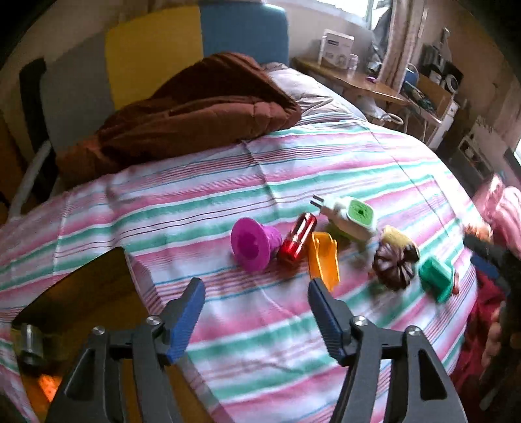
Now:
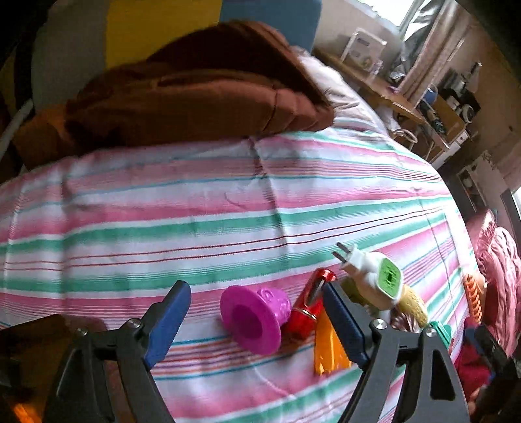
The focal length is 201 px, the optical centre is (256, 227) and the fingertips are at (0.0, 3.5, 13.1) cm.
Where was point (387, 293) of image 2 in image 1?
[360, 222]
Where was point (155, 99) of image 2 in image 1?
[170, 125]
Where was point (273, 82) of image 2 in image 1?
[251, 98]
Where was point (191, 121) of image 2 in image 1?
[199, 136]
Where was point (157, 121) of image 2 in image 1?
[174, 139]
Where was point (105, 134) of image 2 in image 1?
[136, 153]
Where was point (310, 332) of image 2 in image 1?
[302, 261]
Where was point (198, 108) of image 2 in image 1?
[202, 126]
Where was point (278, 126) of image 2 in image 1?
[260, 129]
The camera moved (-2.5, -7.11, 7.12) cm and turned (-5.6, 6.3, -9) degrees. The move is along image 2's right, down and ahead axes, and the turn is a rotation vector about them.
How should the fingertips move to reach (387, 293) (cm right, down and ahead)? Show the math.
Match in image 1: (360, 222)
Lens distortion: too large to triangulate
Depth by eye ≈ 15.2 cm
Right of the camera ≈ 12.4 cm
Down from the camera ≈ 6.2 cm
From the fingertips = (right, down, depth) − fingertips = (12.4, 6.2, 15.2) − (0.0, 3.5, 13.1) = (12.4, 2.7, 2.1) cm
Would closing now pinch that exact spot? no
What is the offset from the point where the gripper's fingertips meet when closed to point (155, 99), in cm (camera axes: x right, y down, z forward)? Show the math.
Match in image 1: (170, 125)
Lens distortion: too large to triangulate
Depth by eye ≈ 16.5 cm
Right of the camera ≈ -11.0 cm
Down from the camera ≈ -14.0 cm
From the fingertips = (right, down, depth) − fingertips = (-11.0, -14.0, 16.5) − (0.0, 3.5, 13.1) = (-11.0, -17.5, 3.4) cm
Would closing now pinch that exact spot? no
